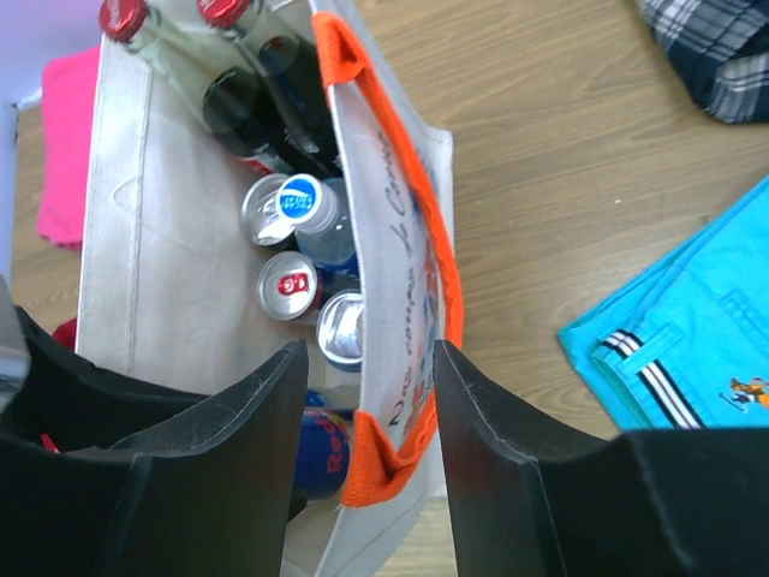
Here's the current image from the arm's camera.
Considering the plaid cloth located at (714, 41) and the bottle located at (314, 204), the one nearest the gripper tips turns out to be the bottle.
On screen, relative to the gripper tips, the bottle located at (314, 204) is higher.
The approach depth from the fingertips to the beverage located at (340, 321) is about 106 millimetres.
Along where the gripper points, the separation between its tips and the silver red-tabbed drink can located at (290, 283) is 150 millimetres.
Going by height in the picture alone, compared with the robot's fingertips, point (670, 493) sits lower.
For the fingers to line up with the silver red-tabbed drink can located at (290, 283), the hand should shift 65 millimetres left.
